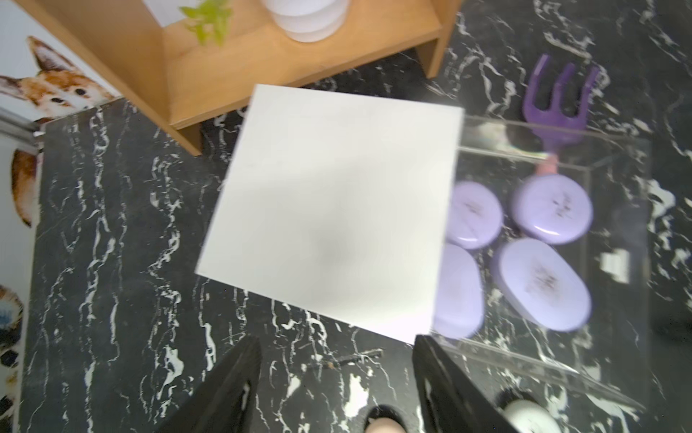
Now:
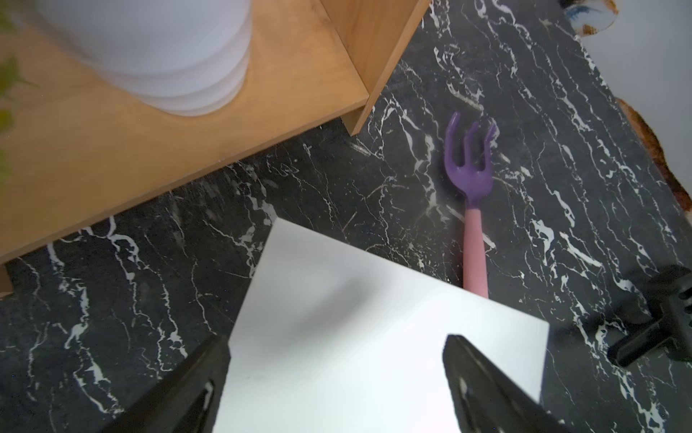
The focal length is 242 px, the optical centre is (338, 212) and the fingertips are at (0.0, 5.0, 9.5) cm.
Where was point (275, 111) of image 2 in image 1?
[363, 39]
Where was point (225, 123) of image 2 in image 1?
[328, 47]
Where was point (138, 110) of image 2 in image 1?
[281, 39]
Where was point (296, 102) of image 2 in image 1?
[379, 33]
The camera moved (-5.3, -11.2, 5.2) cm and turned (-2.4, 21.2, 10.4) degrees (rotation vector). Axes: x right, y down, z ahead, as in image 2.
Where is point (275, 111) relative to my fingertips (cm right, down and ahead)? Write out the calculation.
Match in image 1: (363, 39)
Lens distortion: small, but non-square pixels can throw off triangulation
Estimated depth: about 20.7 cm
Right of the camera: about -5.4 cm
Down from the camera: about -8.1 cm
From the fingertips = (right, down, depth) - fingertips = (-5.4, -8.1, 20.7) - (0.0, 5.0, 9.5) = (-5.4, -13.1, 11.2) cm
Between the fingers? no
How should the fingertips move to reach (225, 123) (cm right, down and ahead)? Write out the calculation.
Match in image 1: (328, 47)
Lens distortion: small, but non-square pixels can throw off triangulation
Estimated depth: about 19.7 cm
Right of the camera: about -9.2 cm
Down from the camera: about -6.7 cm
From the fingertips = (right, down, depth) - fingertips = (-9.2, -6.7, 19.7) - (0.0, 5.0, 9.5) = (-9.2, -11.7, 10.2) cm
Between the fingers? no
